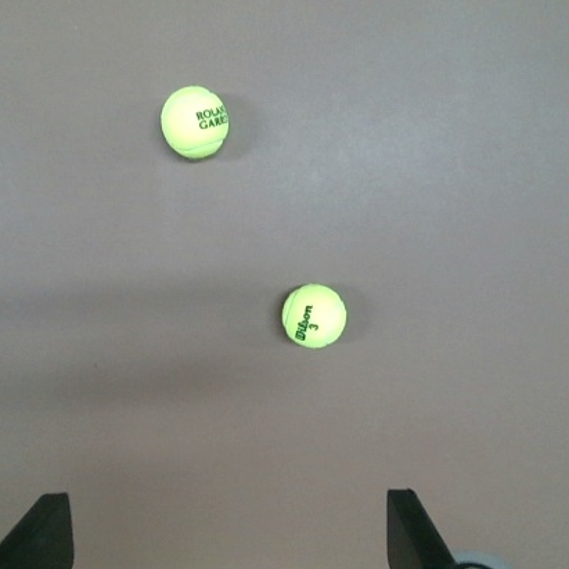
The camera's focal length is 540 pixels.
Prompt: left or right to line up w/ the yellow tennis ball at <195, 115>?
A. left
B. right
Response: A

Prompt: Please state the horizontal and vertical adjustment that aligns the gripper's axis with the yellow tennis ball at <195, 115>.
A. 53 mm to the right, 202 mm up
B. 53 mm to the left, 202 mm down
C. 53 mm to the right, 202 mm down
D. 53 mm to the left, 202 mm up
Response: D

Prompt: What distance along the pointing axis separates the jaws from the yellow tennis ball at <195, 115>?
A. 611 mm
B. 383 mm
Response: B

